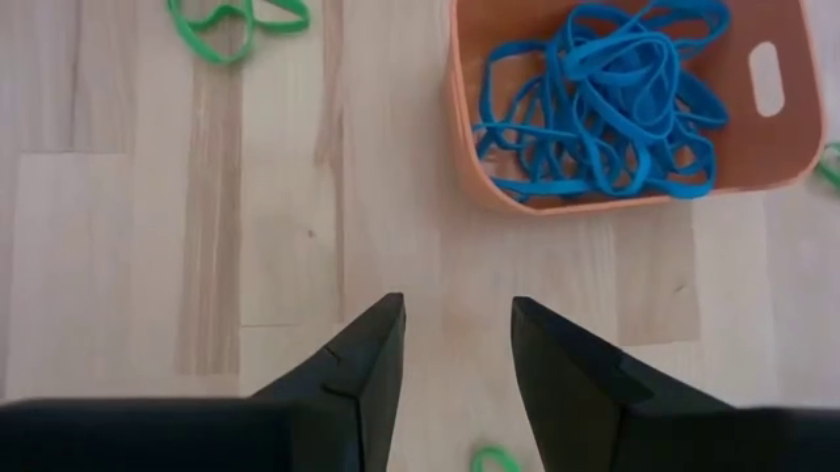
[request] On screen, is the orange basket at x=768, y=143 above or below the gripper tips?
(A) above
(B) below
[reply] A
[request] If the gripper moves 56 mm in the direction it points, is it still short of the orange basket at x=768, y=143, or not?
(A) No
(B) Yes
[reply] B
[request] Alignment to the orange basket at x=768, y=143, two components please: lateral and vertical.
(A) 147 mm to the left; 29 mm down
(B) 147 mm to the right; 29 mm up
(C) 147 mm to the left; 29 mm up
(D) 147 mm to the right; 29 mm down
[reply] B
